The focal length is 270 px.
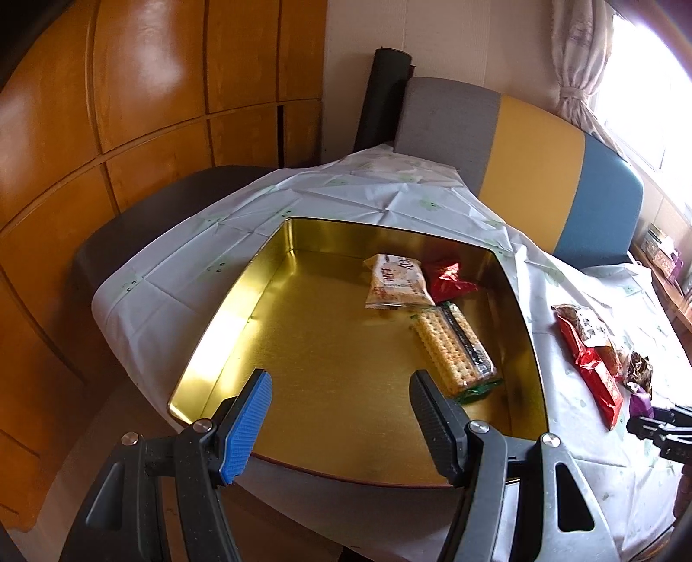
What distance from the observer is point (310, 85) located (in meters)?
1.00

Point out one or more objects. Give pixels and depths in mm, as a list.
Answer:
- gold tin (216, 346): 214 mm
- beige packet (396, 281): 291 mm
- cracker pack (452, 350): 222 mm
- small red packet (450, 275): 299 mm

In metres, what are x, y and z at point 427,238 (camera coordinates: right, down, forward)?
(0.110, -0.080, 0.317)

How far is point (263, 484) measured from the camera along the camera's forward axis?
168mm

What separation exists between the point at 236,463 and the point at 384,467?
0.15 meters

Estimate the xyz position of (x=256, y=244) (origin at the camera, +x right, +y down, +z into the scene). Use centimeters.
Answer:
(-12.5, -8.6, 37.6)

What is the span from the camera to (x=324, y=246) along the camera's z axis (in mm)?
351

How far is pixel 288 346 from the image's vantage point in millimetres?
252

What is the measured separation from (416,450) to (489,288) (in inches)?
8.88

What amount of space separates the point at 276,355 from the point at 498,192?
3.255 feet

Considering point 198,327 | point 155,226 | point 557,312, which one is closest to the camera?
point 198,327

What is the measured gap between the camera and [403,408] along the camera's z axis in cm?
21.0

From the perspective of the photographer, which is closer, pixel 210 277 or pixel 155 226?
pixel 210 277

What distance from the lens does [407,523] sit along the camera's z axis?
142mm

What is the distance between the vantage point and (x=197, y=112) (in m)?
0.59

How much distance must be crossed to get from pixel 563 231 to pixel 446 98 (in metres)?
0.69

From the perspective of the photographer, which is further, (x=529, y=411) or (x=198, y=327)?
(x=198, y=327)

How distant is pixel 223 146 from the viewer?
0.77 m
